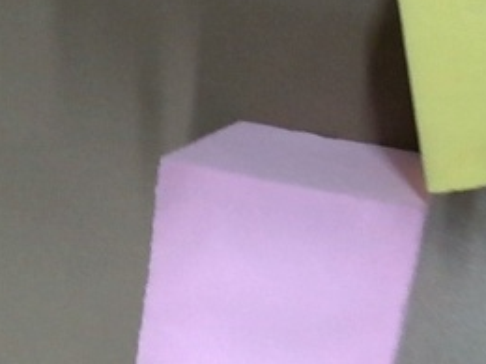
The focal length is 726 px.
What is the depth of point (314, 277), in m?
0.160
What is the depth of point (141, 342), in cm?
17.2
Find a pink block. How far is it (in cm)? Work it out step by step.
Location: (275, 281)
Endpoints: (153, 248), (406, 302)
Apparent size = sqrt((406 - 153)**2 + (302 - 248)**2) = 259 px
Actual size ~ 5.9 cm
Distance = focal length * actual size / apparent size = 726 * 5.9 / 259 = 16.5 cm
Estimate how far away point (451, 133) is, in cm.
15.0
